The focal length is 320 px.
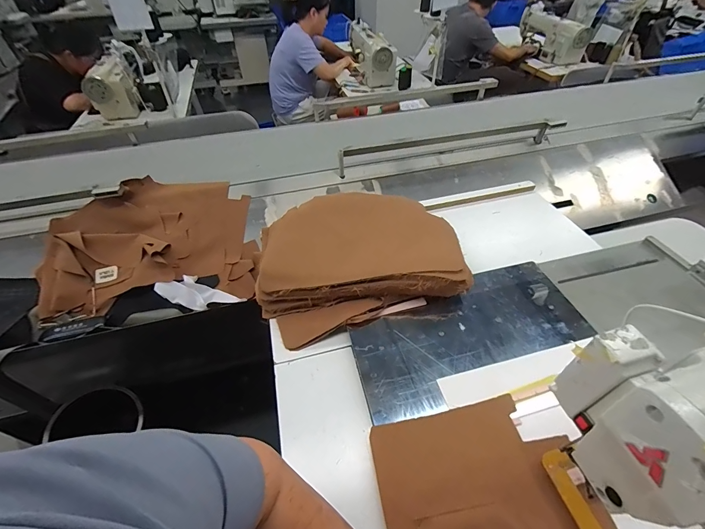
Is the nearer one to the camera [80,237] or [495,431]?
[495,431]

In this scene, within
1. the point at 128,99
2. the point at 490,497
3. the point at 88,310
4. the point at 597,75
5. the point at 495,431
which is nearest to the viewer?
the point at 490,497

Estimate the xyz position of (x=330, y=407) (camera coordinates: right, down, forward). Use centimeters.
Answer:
(-3.7, 24.2, 54.8)

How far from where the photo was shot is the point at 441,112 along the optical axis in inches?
62.96

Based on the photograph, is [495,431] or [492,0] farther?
[492,0]

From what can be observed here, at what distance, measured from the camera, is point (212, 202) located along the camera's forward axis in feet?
3.40

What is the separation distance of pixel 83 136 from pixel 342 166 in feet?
2.88

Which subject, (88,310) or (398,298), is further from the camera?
(88,310)

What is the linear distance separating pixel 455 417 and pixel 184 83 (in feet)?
6.46

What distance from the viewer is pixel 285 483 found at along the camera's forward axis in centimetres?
31.6

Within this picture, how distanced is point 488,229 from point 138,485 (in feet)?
2.81

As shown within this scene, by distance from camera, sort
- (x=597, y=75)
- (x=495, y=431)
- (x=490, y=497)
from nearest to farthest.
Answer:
1. (x=490, y=497)
2. (x=495, y=431)
3. (x=597, y=75)

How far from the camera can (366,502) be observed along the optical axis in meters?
0.45

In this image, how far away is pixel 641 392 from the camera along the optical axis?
0.969 ft

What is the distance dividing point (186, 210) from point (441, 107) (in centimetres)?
125.8

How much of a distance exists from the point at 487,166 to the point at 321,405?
3.232 ft

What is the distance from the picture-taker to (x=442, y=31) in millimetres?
1587

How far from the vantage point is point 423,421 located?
516 mm

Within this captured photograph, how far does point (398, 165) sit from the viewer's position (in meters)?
1.14

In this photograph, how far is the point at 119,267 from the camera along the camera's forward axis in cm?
89.0

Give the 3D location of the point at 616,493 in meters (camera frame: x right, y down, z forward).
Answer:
(0.283, 0.245, 0.348)

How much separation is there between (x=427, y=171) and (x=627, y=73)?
5.121 ft

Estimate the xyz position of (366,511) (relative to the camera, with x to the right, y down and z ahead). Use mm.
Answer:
(19, 339, 445)
